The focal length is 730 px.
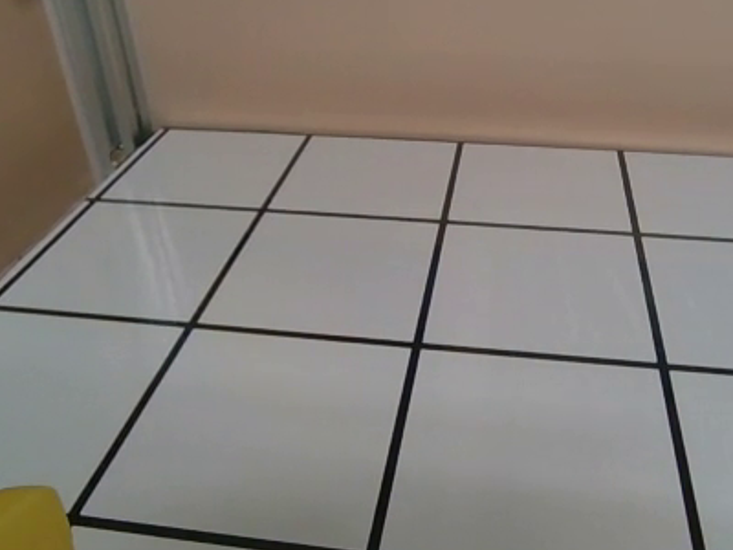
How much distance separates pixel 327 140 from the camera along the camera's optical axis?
474mm

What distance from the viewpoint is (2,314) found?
339 mm

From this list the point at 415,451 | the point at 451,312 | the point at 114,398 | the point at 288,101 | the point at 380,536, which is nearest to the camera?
the point at 380,536

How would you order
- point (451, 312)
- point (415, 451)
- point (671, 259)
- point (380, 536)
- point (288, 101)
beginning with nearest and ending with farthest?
point (380, 536)
point (415, 451)
point (451, 312)
point (671, 259)
point (288, 101)

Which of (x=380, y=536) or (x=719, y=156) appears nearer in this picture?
(x=380, y=536)

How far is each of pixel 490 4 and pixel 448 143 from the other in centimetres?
9.1

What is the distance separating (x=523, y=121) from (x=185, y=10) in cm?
24.0

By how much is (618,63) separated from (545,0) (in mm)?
61

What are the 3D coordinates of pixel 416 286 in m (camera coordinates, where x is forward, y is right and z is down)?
(0.337, 0.024, 0.005)

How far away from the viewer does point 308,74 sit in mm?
498

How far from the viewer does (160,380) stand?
0.29m

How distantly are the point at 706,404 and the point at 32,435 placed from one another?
0.25 metres

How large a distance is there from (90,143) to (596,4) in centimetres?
34.7

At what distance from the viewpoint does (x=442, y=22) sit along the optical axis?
0.46 metres

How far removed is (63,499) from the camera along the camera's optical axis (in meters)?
0.25

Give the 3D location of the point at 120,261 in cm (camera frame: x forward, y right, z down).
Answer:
(37.1, -12.3, -0.7)

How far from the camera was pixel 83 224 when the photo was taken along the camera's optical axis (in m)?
0.40

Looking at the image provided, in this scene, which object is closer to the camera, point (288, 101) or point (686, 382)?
point (686, 382)

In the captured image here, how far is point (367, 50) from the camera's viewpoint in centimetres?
48.1

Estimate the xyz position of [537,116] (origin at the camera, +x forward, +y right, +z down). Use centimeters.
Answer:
(47.7, 11.5, -10.6)

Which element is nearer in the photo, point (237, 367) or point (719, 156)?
point (237, 367)

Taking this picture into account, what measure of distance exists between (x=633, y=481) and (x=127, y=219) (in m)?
0.29

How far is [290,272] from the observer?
35.3cm
